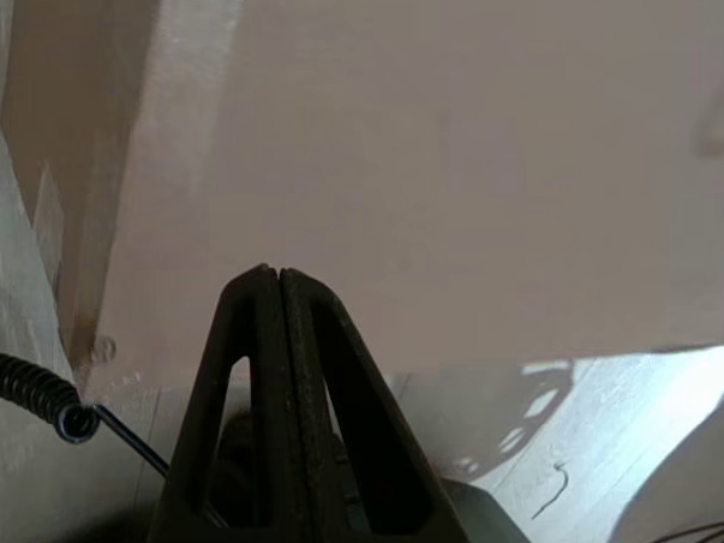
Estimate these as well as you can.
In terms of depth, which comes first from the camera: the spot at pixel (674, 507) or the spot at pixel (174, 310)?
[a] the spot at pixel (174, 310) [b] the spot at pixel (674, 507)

[a] the spot at pixel (174, 310)

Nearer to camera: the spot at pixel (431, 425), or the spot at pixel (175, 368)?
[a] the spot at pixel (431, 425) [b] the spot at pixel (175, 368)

[b] the spot at pixel (175, 368)

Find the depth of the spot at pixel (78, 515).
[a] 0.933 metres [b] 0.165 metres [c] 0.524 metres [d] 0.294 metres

[c] 0.524 metres

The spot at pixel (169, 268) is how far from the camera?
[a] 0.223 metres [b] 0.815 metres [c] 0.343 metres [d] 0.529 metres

[a] 0.223 metres

